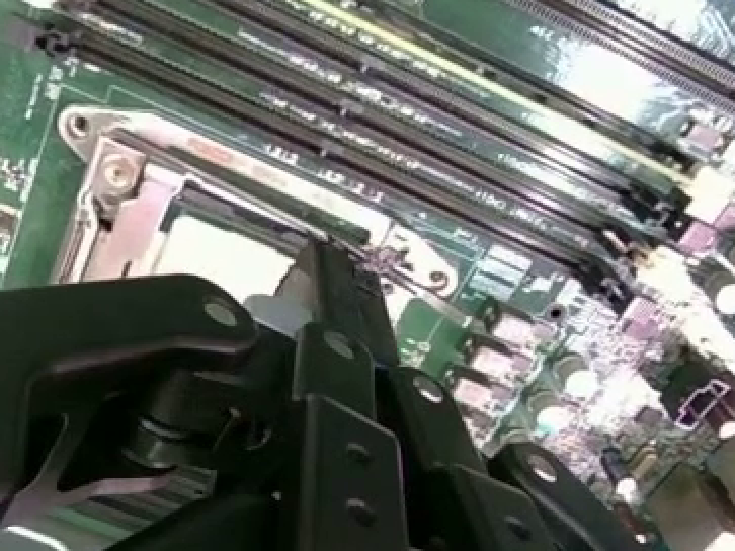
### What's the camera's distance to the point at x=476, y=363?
209 millimeters

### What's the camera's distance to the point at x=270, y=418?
107 millimeters

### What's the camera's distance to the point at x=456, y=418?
120 millimeters

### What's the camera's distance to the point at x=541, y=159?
192 millimeters

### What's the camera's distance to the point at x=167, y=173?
182 millimeters

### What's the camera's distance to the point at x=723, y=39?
186 millimeters

